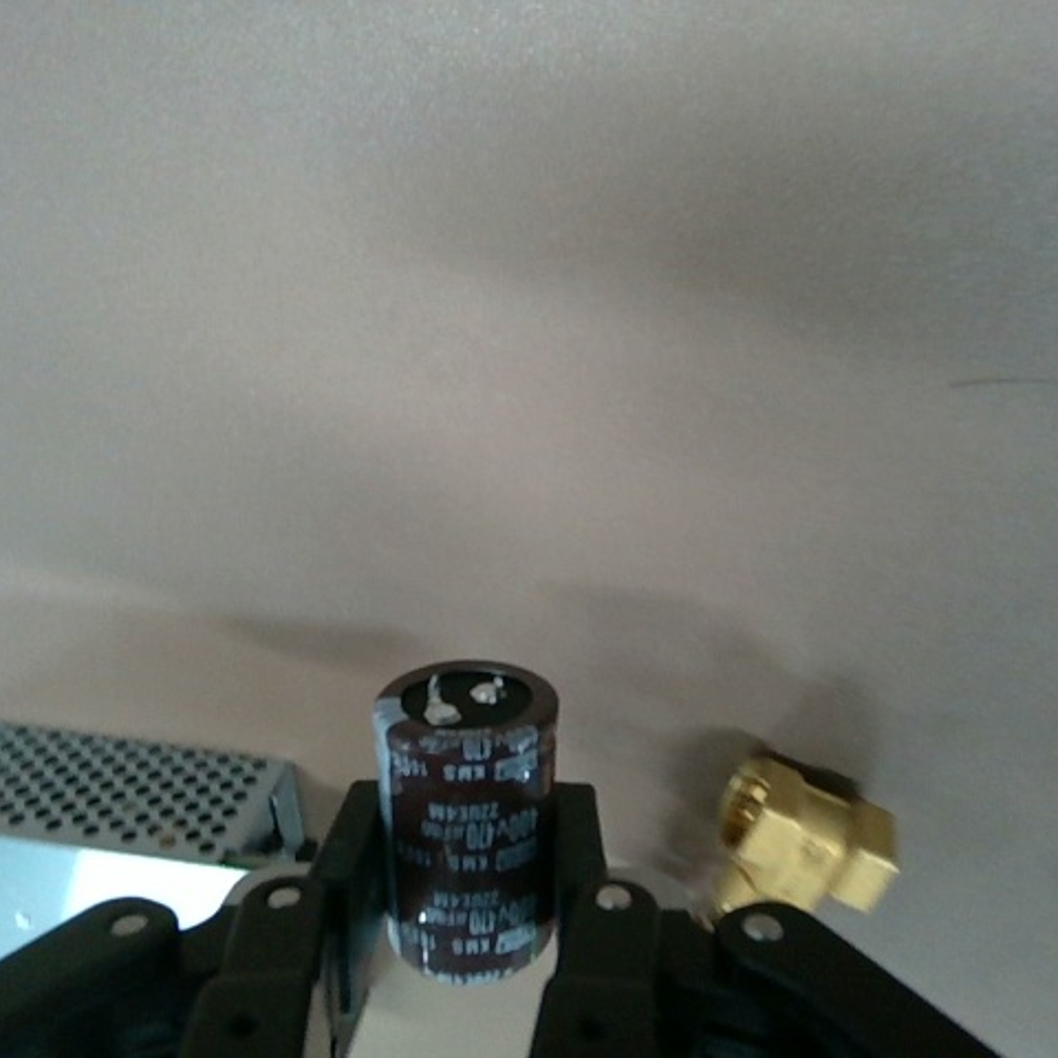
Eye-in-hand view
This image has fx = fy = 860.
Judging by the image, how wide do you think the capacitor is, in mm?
approx. 28 millimetres
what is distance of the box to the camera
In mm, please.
approx. 213 millimetres
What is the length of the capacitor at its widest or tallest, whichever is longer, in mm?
approx. 53 millimetres
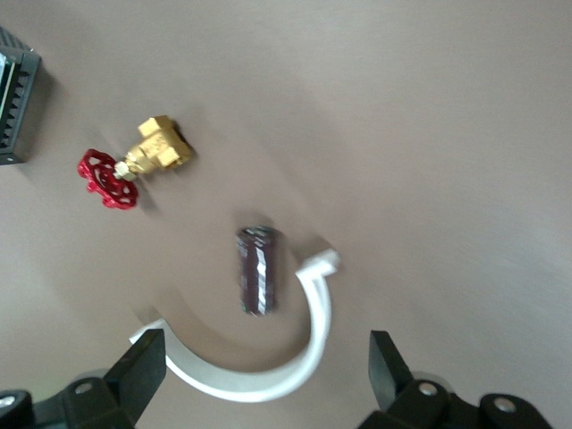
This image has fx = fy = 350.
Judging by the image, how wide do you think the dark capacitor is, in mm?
approx. 25 millimetres
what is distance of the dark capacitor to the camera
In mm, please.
approx. 254 millimetres
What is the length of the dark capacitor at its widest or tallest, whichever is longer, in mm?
approx. 67 millimetres
